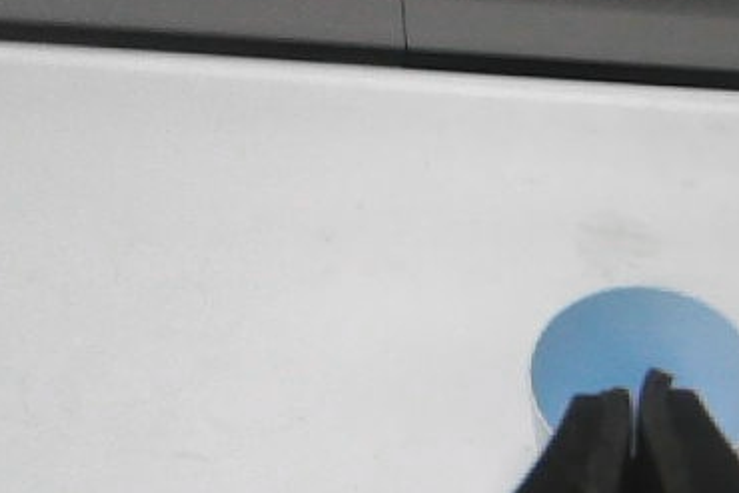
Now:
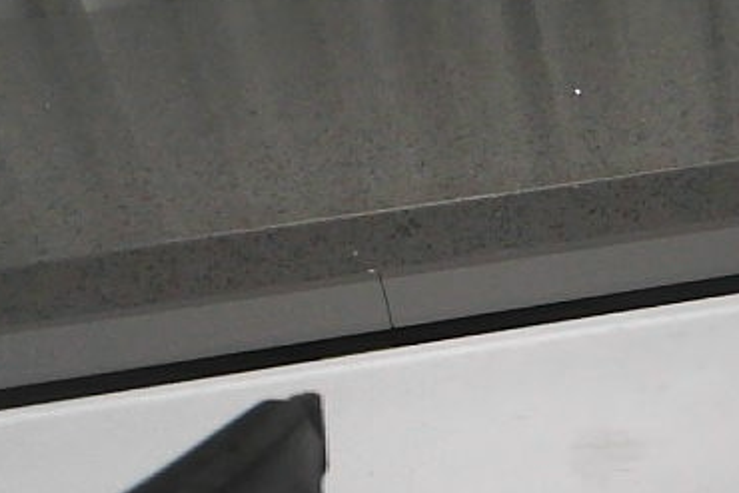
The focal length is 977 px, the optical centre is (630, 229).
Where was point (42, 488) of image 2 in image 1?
[0, 146]
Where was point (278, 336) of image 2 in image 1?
[279, 34]
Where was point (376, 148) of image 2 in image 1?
out of view
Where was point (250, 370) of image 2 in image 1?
[244, 64]
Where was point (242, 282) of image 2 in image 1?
out of view
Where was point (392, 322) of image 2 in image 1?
[406, 42]
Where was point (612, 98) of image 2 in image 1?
out of view
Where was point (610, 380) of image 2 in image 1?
[635, 167]
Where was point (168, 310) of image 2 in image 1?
out of view
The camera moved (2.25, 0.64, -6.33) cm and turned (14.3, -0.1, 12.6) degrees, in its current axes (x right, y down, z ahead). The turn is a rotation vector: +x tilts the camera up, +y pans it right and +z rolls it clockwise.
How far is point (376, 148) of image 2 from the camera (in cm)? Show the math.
In image 1: out of view, so can't triangulate
Estimated depth ~ 65.8 cm
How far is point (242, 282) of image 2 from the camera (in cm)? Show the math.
In image 1: out of view, so can't triangulate
Estimated depth ~ 58.4 cm
